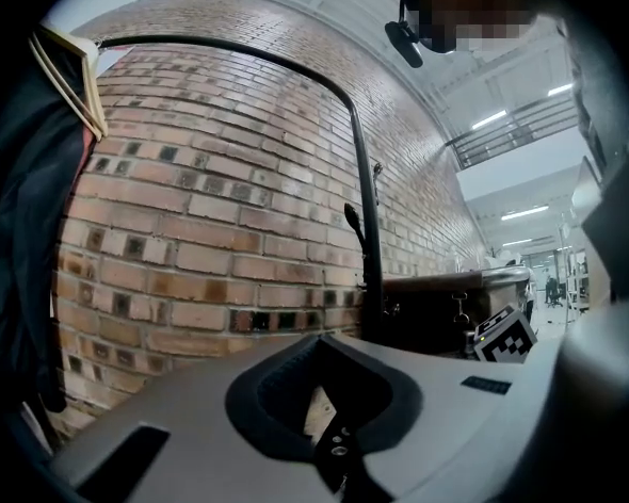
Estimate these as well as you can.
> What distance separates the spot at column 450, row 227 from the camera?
128.3 cm
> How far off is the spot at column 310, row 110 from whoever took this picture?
56.2 cm
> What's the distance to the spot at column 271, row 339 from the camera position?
35.5 cm
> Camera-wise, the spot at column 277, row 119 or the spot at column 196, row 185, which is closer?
the spot at column 196, row 185
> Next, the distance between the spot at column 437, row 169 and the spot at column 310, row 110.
170.8 cm
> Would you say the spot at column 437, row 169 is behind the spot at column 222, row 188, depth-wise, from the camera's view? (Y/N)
Y
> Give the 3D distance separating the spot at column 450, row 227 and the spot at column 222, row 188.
181.0 cm
